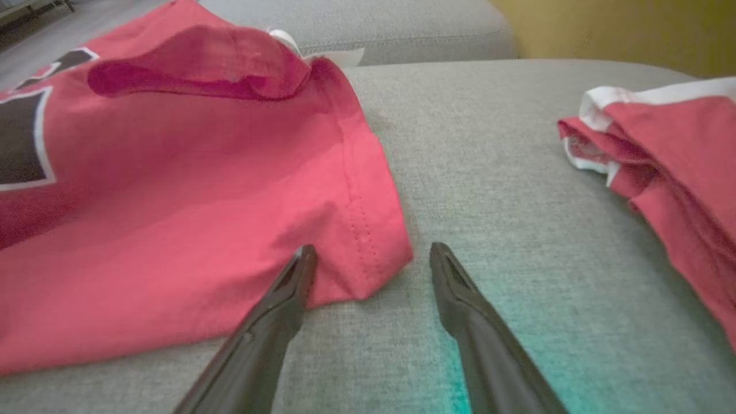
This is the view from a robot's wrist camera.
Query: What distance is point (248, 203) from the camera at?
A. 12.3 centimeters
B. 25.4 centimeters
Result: A
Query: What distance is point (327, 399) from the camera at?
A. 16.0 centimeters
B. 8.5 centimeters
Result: B
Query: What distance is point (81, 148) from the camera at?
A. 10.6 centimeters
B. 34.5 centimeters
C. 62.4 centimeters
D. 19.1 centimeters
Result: A
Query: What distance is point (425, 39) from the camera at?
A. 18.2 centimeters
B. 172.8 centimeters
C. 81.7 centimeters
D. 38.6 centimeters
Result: D
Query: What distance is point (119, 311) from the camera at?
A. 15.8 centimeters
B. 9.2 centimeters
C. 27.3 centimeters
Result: B
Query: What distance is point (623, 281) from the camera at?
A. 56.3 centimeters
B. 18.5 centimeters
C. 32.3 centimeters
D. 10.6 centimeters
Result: D
